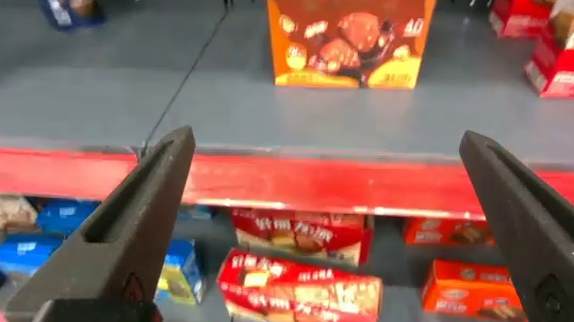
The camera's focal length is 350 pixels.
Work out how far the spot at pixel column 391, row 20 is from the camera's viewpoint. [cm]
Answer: I'd estimate 28.3 cm.
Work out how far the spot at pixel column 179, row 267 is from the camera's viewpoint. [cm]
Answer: I'd estimate 55.0 cm.
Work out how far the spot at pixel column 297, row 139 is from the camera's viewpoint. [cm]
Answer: I'd estimate 28.6 cm.
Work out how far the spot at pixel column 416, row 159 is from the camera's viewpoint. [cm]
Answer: I'd estimate 26.4 cm.
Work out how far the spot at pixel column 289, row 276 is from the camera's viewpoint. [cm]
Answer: I'd estimate 53.6 cm.
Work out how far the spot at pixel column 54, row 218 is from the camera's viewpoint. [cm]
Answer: I'd estimate 62.2 cm.
